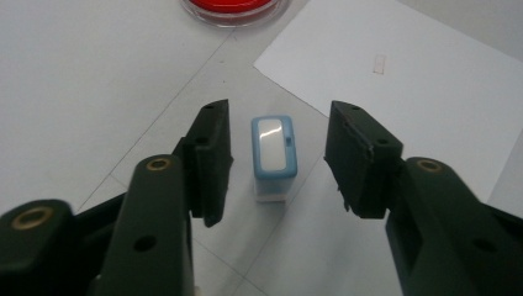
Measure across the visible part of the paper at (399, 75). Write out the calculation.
True size ≈ 15.0 cm
Endpoints: (295, 18), (516, 139)
Size in pixels = √((516 - 295)² + (139 - 18)²) = 252 px
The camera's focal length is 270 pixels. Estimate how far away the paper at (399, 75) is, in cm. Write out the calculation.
Distance = focal length × true size / size in pixels = 270 × 15.0 / 252 = 16.1 cm
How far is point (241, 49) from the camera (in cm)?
17.4
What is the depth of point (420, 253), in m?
0.062
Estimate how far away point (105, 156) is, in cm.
15.1
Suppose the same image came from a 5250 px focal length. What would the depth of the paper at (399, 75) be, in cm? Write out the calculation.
Distance = focal length × true size / size in pixels = 5250 × 15.0 / 252 = 312.5 cm
